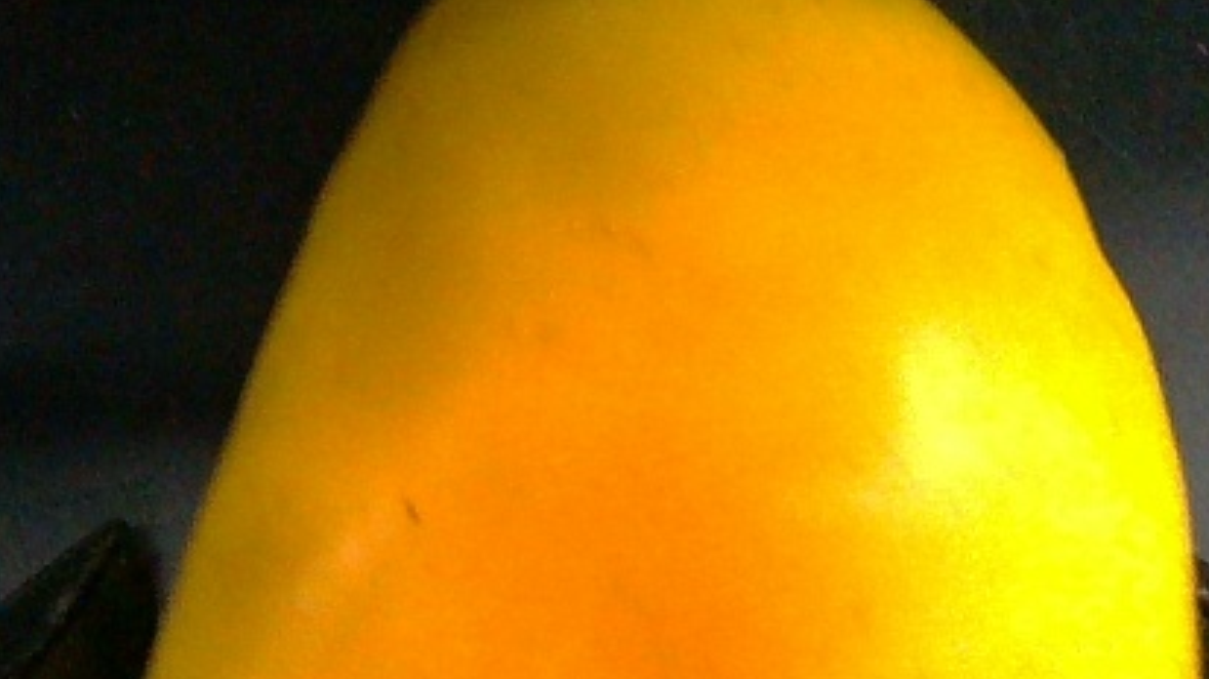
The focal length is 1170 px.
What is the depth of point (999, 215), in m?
0.06
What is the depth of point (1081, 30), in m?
0.12
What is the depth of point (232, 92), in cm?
11.3
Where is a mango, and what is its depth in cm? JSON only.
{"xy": [674, 516], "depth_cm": 5.8}
